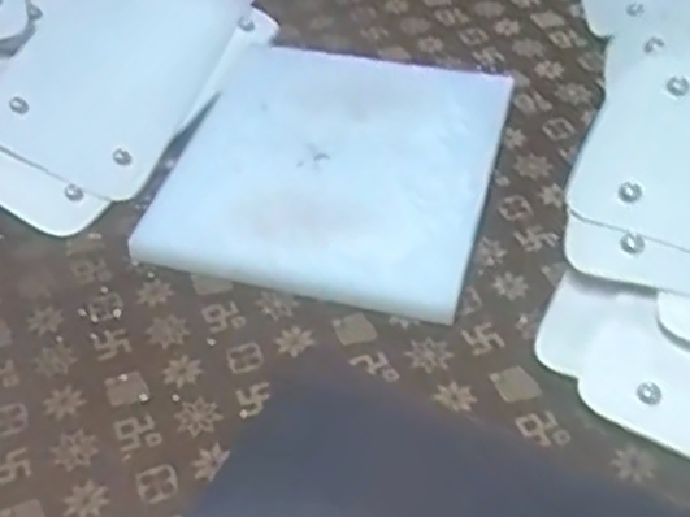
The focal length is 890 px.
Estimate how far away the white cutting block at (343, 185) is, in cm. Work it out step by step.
Opposite edges: (185, 149), (483, 209)
Actual size ≈ 20.6 cm
Apparent size = √((483 − 185)² + (209 − 149)²) = 304 px
Distance from the camera = focal length × actual size / apparent size = 890 × 20.6 / 304 = 60.3 cm
